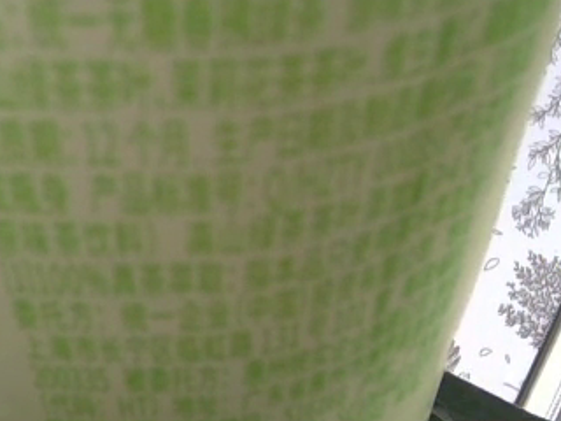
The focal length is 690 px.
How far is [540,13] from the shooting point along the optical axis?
5.3 cm

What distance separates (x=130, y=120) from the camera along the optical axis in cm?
4.5

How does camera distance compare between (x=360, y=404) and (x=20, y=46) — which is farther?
(x=360, y=404)

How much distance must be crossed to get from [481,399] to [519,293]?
0.806ft

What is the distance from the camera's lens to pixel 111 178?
0.047 m

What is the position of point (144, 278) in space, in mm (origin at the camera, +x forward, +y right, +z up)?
(51, -10, -5)

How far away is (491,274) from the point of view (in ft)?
1.080

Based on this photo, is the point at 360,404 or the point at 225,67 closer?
the point at 225,67

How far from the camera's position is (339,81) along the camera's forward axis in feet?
0.154

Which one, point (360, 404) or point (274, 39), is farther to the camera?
point (360, 404)

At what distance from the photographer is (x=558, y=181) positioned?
1.110ft

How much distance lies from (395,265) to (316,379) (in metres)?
0.012

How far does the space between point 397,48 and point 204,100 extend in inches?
0.53

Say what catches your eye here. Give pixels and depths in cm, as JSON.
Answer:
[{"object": "green-printed bottle", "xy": [213, 156], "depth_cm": 4.7}]

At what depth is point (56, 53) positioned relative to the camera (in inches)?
1.66

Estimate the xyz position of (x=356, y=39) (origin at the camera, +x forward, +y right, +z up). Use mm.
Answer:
(46, 5, 11)

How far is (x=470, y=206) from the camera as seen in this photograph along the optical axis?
0.199 ft
